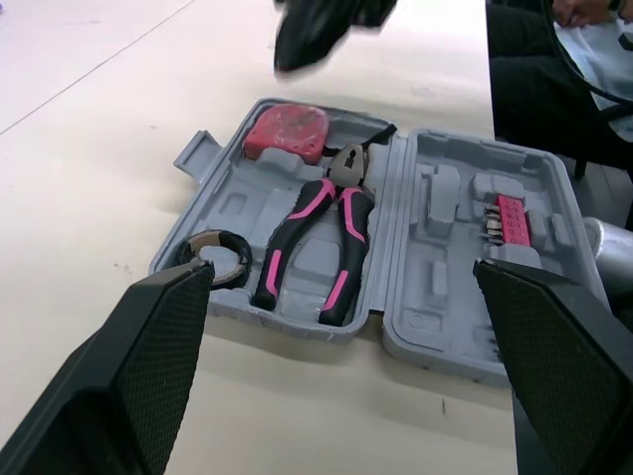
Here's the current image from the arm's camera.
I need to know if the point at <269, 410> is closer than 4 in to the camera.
no

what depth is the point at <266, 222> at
9.8 in

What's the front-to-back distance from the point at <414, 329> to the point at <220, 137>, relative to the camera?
5.2 in

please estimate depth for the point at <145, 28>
18.5 in

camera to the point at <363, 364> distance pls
7.9 in

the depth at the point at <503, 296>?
3.5 in

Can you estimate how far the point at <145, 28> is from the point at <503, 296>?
20.8 in

